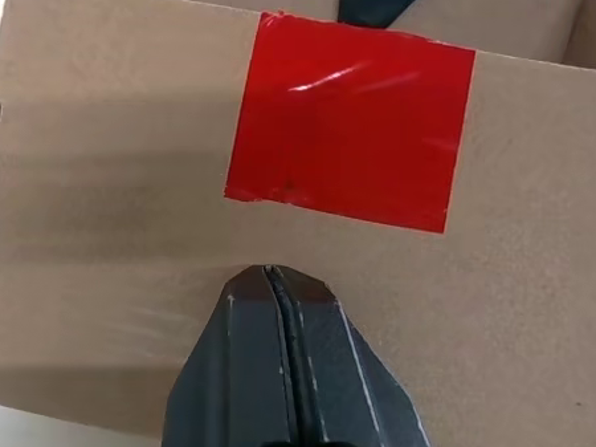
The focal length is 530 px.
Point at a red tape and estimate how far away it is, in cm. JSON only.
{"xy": [350, 139], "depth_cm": 9.9}
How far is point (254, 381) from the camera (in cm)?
6.2
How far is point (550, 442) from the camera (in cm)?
9.6
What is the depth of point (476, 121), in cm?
9.8
